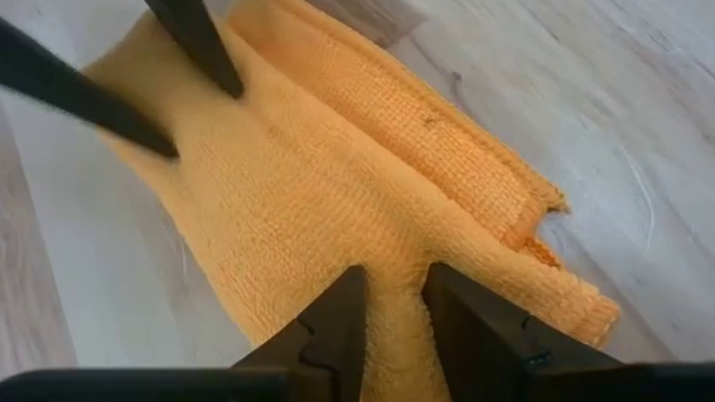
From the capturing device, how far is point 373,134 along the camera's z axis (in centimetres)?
11.9

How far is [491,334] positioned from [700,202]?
0.07 metres

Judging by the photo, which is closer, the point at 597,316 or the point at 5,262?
the point at 597,316

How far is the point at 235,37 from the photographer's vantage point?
0.14m

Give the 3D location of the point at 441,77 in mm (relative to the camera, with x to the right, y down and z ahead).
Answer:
(25, -36, 120)

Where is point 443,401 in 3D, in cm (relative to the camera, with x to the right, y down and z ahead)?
(2.0, 4.8, 9.6)

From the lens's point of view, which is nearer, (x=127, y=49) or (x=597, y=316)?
(x=597, y=316)

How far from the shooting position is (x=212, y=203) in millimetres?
126

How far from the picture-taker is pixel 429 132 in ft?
0.38

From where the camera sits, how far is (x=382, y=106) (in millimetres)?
120

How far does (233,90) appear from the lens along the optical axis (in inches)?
5.09

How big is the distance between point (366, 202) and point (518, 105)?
0.162ft

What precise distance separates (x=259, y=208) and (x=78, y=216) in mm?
69

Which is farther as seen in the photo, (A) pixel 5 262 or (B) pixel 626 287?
(A) pixel 5 262

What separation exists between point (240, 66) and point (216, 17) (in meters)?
0.03

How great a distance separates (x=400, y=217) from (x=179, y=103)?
84 millimetres

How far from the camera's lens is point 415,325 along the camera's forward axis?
101mm

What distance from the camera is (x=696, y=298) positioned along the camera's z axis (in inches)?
3.49

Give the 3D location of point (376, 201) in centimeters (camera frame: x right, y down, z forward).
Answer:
(0.5, 0.0, 11.1)

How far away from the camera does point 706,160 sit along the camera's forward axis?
9.5 centimetres

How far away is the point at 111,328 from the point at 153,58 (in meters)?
0.09
